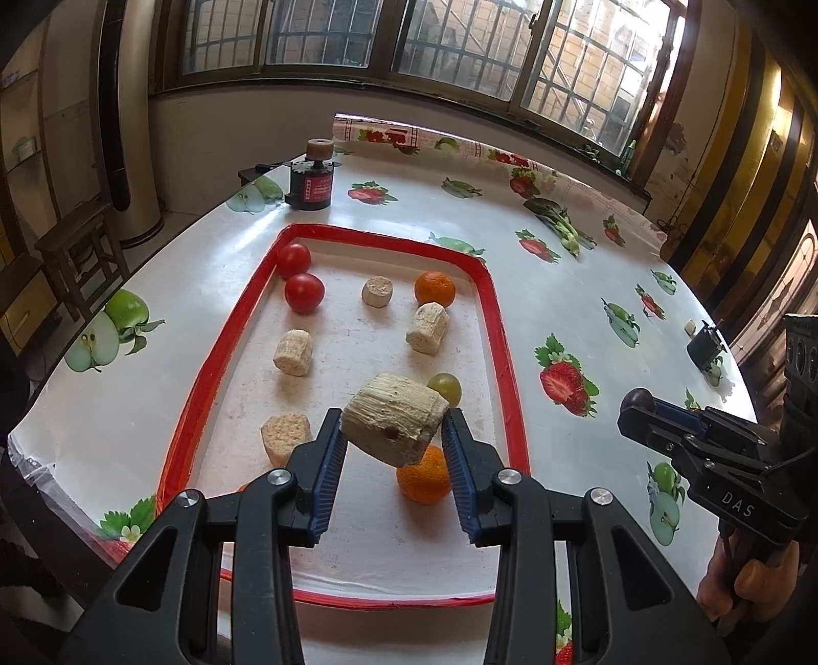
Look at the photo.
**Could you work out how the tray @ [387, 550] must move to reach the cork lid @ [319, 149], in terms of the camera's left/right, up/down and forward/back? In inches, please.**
3.4 in left; 13.7 in up; 7.0 in forward.

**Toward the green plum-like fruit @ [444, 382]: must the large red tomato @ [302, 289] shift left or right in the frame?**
Right.

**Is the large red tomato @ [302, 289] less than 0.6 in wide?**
No.

